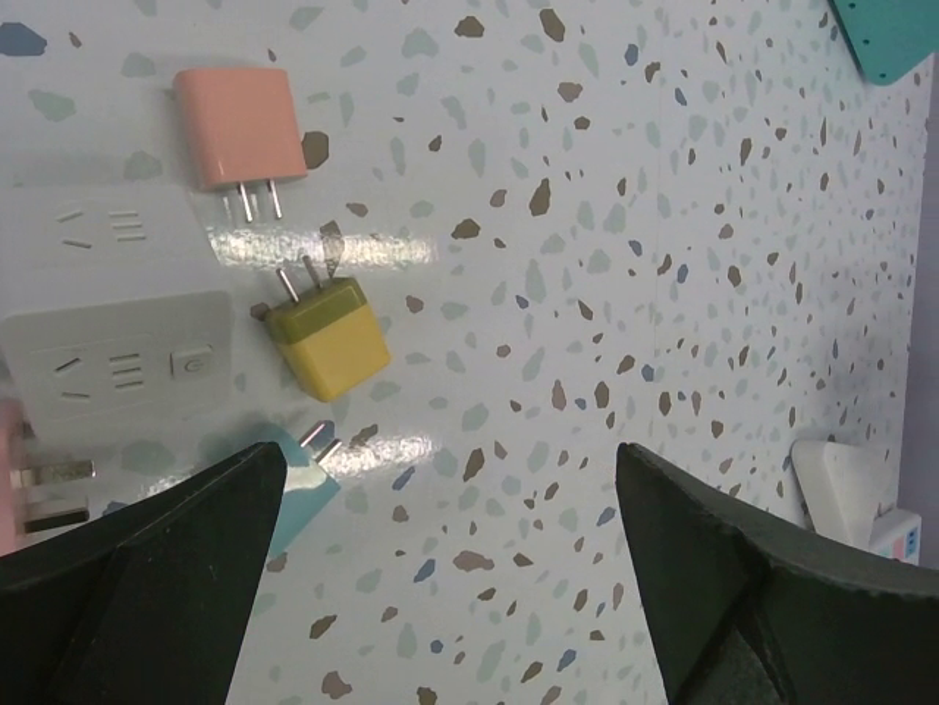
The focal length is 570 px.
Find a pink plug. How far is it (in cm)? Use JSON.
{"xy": [238, 124], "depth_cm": 21.9}
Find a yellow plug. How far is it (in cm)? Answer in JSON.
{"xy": [330, 338], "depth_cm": 24.9}
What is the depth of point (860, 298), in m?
0.615
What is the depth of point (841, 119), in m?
0.554
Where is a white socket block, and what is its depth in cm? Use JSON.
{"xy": [125, 360], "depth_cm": 17.1}
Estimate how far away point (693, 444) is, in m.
0.460
